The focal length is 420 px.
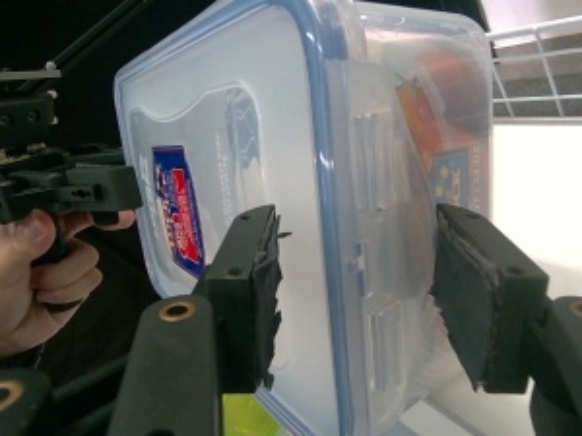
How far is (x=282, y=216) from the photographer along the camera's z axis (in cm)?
12.2

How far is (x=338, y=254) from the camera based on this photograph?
0.296 feet

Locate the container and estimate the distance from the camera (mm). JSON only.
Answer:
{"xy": [229, 99], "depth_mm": 147}

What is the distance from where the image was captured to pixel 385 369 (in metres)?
0.106

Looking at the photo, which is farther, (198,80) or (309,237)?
(198,80)

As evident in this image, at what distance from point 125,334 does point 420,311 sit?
1.355 m

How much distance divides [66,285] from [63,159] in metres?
0.087

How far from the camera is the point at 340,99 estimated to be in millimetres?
84

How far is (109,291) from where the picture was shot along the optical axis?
4.169 feet

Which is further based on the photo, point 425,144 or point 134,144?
point 134,144

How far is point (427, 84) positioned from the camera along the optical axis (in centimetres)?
10.0

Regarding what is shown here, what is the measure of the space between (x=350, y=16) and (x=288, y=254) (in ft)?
0.213

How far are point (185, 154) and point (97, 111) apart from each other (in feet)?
3.413

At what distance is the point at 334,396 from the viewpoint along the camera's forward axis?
0.332ft

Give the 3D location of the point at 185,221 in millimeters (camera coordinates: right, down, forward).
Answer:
(-53, 2, 218)

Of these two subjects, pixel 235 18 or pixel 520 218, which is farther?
pixel 520 218

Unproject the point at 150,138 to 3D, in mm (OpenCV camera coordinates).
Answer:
(-75, -43, 231)

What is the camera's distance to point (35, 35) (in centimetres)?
101.1
